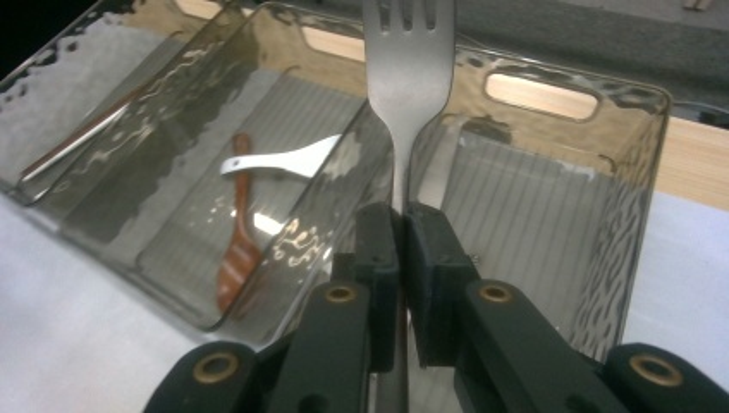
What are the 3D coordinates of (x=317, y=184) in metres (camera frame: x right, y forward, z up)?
(-0.031, 0.250, 0.015)

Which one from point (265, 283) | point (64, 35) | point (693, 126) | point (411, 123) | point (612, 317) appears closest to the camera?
point (411, 123)

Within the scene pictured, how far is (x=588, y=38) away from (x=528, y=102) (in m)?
1.208

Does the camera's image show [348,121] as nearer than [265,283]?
No

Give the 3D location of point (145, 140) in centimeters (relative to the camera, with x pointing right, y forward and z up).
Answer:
(-19.3, 32.8, 5.9)

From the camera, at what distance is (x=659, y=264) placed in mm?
264

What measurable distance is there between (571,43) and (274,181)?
4.289 feet

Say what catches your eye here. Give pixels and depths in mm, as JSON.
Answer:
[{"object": "fork", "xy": [408, 78], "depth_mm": 86}]

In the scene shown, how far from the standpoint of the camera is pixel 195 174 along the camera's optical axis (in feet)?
1.153

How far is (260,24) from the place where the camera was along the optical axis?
0.359m

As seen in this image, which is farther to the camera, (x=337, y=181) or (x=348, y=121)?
(x=348, y=121)

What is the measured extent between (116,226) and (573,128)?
401 millimetres

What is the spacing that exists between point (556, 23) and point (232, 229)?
1349mm

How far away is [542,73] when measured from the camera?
26.9cm

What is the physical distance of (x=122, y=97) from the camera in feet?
1.384

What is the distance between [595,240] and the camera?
10.88 inches

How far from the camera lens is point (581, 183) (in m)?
0.297

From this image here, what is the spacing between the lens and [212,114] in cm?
37.2
